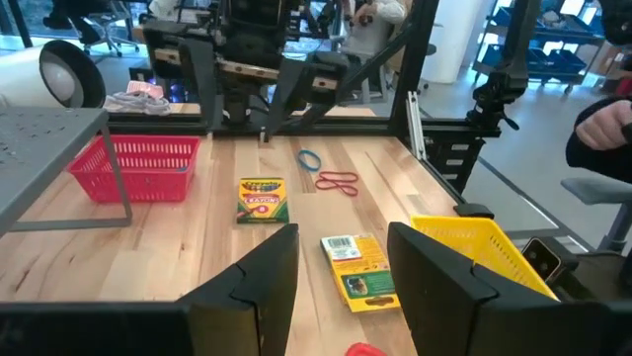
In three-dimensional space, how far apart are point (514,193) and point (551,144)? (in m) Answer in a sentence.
The distance is about 1.32 m.
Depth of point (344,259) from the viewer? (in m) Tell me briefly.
Roughly 0.38 m.
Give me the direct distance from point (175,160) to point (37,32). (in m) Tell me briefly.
Best guess: 4.10 m.
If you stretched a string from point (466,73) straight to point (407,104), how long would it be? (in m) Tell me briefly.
Best guess: 4.48 m.
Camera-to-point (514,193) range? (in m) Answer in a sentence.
It's 2.31 m away.
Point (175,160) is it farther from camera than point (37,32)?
no
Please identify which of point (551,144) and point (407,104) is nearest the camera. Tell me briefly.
Point (407,104), it seems.
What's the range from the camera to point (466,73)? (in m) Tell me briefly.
About 4.51 m from the camera.
